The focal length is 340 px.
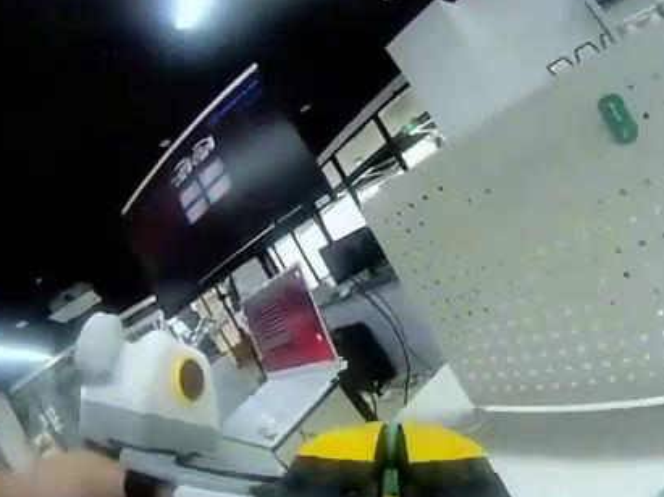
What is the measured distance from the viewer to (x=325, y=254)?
2.986 metres

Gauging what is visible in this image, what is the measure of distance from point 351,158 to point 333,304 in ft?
8.111

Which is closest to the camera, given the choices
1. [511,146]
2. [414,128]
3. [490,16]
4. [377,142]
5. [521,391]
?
[511,146]

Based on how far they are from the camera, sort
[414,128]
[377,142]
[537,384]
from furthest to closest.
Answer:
[377,142] > [414,128] > [537,384]

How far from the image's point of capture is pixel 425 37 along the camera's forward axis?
2493mm

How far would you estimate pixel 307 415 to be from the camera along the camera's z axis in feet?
1.996

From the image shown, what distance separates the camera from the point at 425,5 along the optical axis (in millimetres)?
2353

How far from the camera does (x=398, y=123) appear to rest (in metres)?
3.945

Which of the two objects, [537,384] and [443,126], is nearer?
[537,384]

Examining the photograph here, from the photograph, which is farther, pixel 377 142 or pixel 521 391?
pixel 377 142

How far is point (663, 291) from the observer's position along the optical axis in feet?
0.661

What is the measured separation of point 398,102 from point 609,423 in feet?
13.480

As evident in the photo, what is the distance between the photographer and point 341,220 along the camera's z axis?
5.362 meters

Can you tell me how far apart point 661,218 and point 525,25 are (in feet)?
9.063

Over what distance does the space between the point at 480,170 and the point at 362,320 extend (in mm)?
2597

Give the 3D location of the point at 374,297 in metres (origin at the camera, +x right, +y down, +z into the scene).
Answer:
(0.331, 0.391, 2.679)

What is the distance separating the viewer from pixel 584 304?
27.7 centimetres

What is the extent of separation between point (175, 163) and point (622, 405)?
0.975 meters

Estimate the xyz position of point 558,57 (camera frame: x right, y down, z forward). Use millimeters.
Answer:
(1643, -1513, 1885)

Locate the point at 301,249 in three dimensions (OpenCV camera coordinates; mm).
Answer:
(-545, 13, 6066)

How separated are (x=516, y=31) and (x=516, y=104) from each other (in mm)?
2695

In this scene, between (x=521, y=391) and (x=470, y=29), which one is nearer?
(x=521, y=391)

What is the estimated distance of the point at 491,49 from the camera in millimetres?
2210
